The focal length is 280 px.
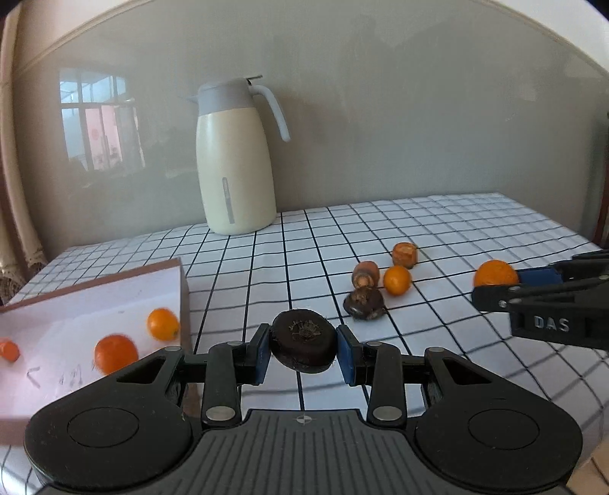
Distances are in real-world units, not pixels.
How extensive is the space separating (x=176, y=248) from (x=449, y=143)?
0.62m

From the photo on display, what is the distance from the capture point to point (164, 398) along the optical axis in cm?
6.2

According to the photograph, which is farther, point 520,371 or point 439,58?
point 439,58

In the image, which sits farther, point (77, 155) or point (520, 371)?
point (77, 155)

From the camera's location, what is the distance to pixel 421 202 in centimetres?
56.1

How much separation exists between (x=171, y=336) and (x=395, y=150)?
21.45 inches

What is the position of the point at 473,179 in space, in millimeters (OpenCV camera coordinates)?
(423, -209, 597)

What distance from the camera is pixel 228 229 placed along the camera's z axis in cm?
47.4

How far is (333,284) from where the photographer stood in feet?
1.07

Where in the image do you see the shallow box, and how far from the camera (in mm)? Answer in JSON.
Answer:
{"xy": [114, 289], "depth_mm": 296}

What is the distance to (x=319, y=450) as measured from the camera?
0.162 feet

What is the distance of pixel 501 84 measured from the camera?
48.5 cm

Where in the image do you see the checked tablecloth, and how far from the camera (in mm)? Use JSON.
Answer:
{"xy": [438, 229], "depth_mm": 439}

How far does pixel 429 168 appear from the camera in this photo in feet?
1.90

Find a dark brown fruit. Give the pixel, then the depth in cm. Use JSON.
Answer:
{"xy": [303, 341], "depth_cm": 13.4}

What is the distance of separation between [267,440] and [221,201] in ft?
1.45

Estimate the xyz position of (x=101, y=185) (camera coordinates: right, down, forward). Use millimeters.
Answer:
(-463, -176, 511)

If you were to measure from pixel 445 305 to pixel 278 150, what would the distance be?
425mm

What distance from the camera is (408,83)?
0.49 m

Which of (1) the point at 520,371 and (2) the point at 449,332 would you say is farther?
(2) the point at 449,332
